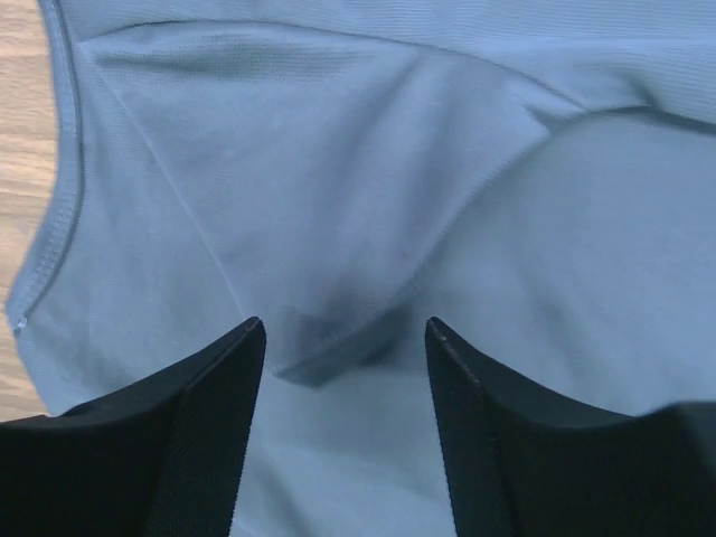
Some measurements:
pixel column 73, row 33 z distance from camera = 6.9 inches
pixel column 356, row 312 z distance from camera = 6.9 inches
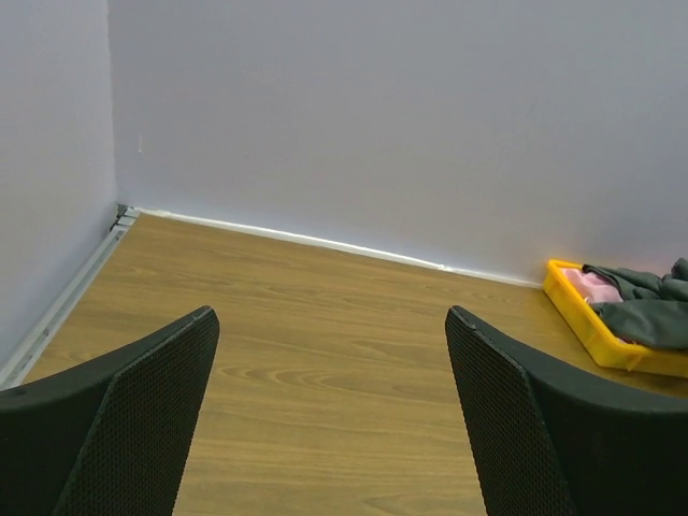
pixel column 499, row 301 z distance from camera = 31.2 inches
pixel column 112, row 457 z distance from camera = 3.3 inches
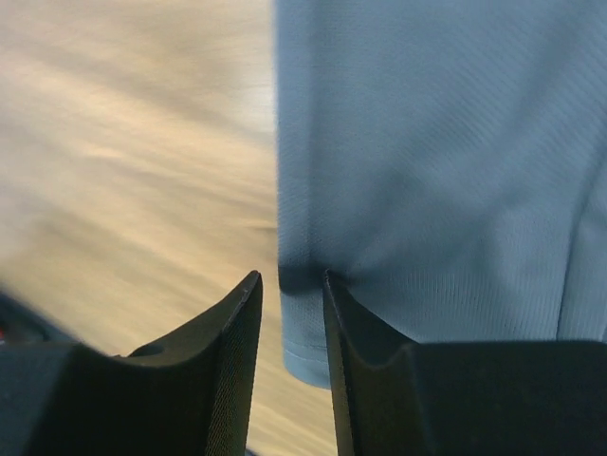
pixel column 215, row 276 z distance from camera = 7.2 inches
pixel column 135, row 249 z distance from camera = 8.0 inches
